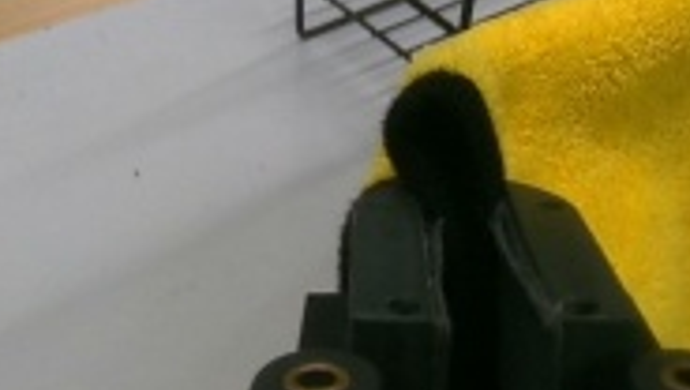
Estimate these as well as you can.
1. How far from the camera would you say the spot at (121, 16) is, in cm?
The spot at (121, 16) sits about 40.3 cm away.
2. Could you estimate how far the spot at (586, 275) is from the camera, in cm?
Roughly 8.0 cm from the viewpoint.
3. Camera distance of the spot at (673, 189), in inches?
It's about 6.0 in away.
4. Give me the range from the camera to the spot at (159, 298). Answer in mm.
It's 284 mm away.
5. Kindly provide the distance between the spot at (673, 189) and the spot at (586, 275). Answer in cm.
approx 8.2 cm
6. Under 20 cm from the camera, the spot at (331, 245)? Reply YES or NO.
NO.
